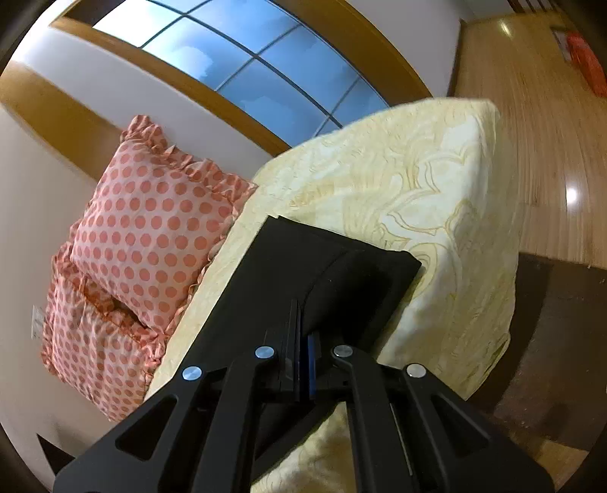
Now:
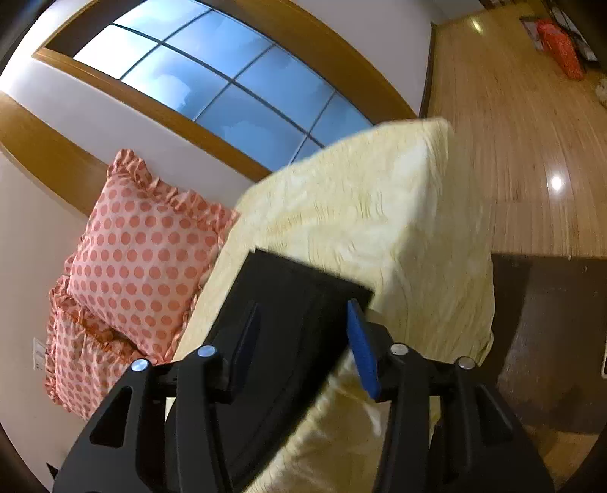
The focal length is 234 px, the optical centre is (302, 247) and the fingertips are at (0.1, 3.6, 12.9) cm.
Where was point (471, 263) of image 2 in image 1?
[505, 255]
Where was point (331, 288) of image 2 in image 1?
[374, 259]
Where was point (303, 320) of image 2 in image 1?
[340, 294]
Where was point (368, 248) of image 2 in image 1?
[419, 219]
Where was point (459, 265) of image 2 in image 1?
[497, 254]
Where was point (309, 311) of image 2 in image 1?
[348, 284]
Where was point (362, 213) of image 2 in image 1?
[410, 183]
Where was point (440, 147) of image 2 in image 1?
[489, 127]
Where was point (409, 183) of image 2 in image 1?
[461, 156]
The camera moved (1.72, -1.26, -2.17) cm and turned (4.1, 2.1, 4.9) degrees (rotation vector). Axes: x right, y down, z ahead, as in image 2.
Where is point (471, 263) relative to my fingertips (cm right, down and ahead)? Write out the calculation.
In image 1: (505, 255)
Lens distortion: too large to triangulate
Estimated depth ≈ 17.9 cm
Right of the camera ≈ 16.0 cm
Down from the camera ≈ 1.5 cm
From the fingertips = (right, down, depth) - fingertips = (16.0, 1.5, 17.9) - (0.1, 3.6, 12.9) = (15.9, -2.1, 5.0) cm
If I closed now, would that point be between the fingertips? no
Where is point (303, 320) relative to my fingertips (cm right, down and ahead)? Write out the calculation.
In image 1: (340, 294)
Lens distortion: small
With the camera's turn undone = (340, 294) rotated by (-4.1, -2.1, -4.9) degrees = (336, 308)
Disparity in x = 336 - 303 = 33 px
Pixels from centre = 336 - 302 = 34 px
Depth = (focal length * move right - pixels from centre * move ahead) / disparity = (234 * 1.72 - 34 * (-2.17)) / 33 = (402.48 - (-73.78)) / 33 = 476.26 / 33 = 14.4 cm
Right of the camera ≈ 0.0 cm
Down from the camera ≈ 4.7 cm
From the fingertips = (right, down, depth) - fingertips = (0.0, 4.7, 14.4) - (0.1, 3.6, 12.9) = (-0.1, 1.1, 1.5) cm
If I closed now, would that point be between the fingertips? maybe
